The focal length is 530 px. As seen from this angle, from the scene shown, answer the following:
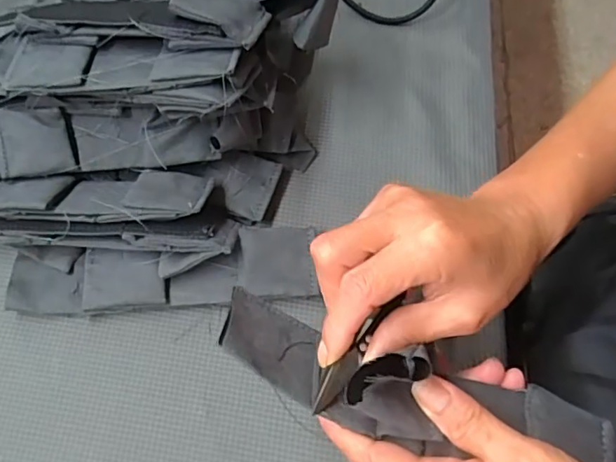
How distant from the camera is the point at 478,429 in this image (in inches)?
9.09

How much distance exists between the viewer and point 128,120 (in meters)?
0.341

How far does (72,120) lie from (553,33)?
1.478 meters

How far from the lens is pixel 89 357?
328 mm

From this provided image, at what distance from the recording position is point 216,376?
1.081 ft

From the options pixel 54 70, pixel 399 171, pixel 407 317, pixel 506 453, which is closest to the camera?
pixel 506 453

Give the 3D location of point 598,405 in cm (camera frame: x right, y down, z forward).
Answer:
(16.9, 10.2, 33.5)

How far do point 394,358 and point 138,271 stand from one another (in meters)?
0.178

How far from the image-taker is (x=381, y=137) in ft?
1.326

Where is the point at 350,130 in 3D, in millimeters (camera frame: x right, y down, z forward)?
(30, -78, 407)

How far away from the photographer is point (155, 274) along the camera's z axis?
325 millimetres

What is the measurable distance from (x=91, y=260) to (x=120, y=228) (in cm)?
3.6

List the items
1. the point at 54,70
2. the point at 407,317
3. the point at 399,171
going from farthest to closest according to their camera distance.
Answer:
1. the point at 399,171
2. the point at 54,70
3. the point at 407,317

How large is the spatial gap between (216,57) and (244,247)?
0.119 metres

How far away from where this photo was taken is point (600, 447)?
26.8 cm

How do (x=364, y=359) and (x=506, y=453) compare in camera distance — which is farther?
(x=364, y=359)

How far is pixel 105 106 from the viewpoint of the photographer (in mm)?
332

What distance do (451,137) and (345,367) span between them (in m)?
0.221

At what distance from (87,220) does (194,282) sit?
0.079m

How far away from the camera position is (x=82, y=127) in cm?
34.2

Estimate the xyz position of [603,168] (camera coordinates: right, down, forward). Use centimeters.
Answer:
(15.3, -3.4, 29.1)

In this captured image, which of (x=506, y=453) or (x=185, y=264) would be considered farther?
(x=185, y=264)

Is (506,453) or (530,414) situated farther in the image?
(530,414)
